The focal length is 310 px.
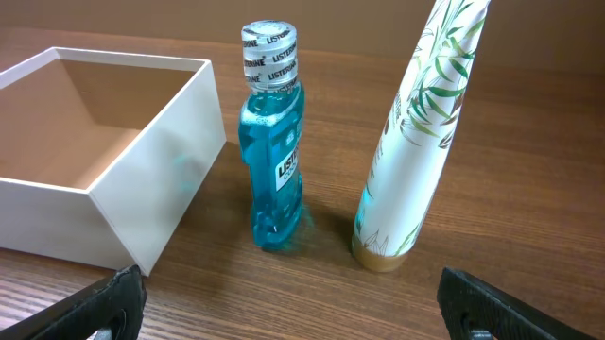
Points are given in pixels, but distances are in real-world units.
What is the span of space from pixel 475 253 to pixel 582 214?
0.434 ft

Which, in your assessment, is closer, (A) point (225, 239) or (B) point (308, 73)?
(A) point (225, 239)

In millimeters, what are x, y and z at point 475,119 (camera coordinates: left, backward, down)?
(-244, -423, -69)

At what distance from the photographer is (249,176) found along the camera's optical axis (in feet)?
1.10

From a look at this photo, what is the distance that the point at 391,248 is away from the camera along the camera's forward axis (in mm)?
228

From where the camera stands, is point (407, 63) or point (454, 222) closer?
point (454, 222)

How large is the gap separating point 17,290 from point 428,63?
0.34 metres

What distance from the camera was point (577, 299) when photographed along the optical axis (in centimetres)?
23.8

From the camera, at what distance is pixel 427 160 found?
17.6 centimetres

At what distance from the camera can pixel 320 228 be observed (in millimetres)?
287

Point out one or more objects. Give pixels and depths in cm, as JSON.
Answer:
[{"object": "mouthwash bottle", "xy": [275, 152], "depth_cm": 19.7}, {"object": "tube", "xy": [421, 142], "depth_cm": 17.0}]

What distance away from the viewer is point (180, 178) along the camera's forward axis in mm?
278

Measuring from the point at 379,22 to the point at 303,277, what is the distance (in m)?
0.47

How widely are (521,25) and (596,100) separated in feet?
0.53

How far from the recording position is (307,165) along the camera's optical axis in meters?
0.35

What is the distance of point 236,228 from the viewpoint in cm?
28.5

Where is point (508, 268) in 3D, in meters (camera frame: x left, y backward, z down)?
(-0.176, -0.257, 0.085)

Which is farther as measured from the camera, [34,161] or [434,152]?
[34,161]
